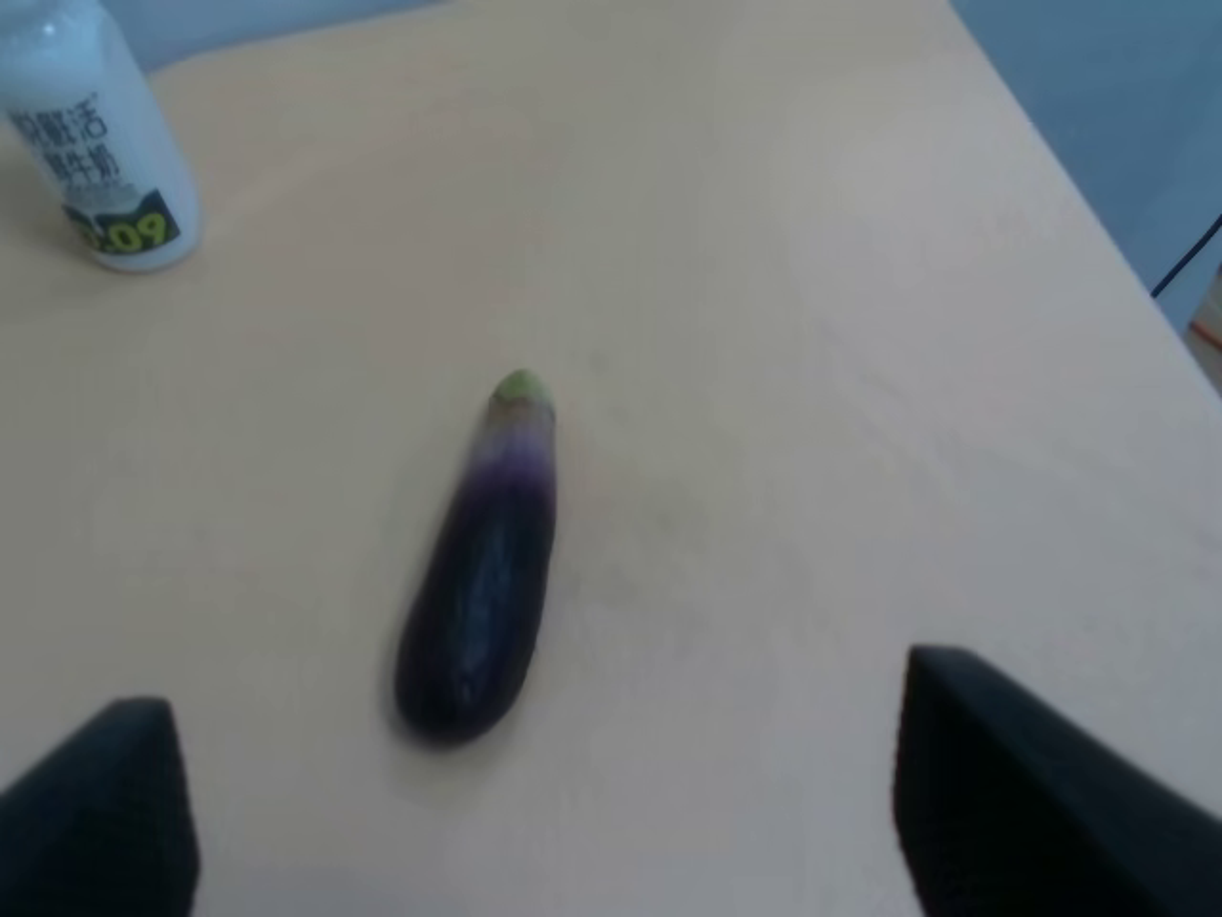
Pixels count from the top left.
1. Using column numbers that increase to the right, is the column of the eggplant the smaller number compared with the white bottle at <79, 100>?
no
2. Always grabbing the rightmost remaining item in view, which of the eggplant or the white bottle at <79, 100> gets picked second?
the white bottle
